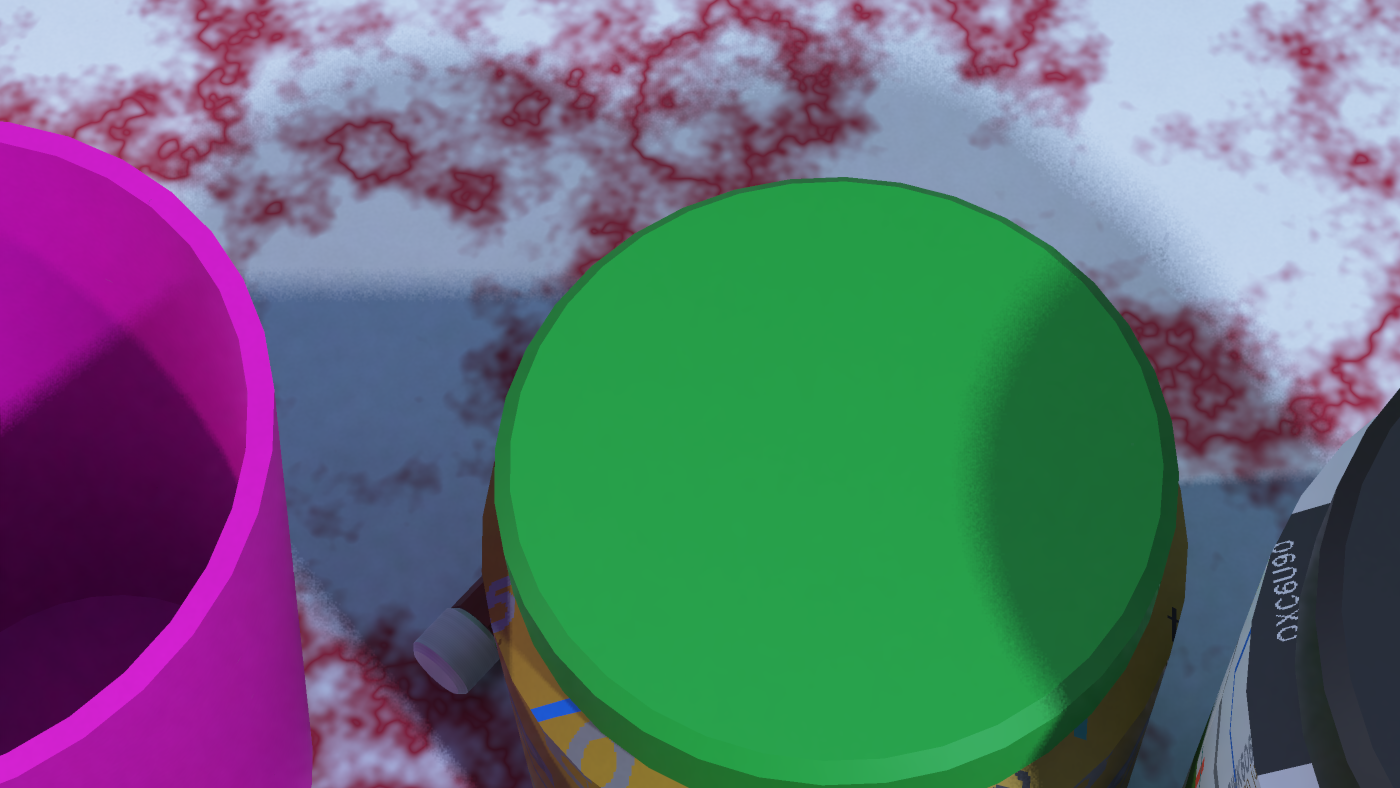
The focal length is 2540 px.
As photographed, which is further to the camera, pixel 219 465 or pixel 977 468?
pixel 219 465

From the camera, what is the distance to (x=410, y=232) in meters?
0.422

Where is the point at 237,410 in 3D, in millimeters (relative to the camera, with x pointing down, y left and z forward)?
(2, 57, 312)

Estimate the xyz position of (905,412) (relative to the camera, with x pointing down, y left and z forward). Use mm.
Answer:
(2, -24, 291)

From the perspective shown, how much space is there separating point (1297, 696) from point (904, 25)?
21.7 cm

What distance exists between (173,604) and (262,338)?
0.355 ft

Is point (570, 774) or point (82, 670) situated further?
point (82, 670)

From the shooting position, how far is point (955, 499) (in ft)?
0.937

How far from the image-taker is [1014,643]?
0.908ft

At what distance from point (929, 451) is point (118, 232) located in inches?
4.03

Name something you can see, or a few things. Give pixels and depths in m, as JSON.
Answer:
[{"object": "jar", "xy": [834, 507], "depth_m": 0.286}]

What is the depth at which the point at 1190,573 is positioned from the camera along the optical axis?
38.7 cm

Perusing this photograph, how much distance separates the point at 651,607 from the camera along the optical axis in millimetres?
280

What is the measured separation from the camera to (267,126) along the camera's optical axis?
433 mm

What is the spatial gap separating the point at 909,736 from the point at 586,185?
0.174 metres

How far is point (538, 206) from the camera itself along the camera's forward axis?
0.423m

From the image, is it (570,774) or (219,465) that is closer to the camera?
(570,774)

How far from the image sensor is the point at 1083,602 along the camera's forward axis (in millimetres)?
279
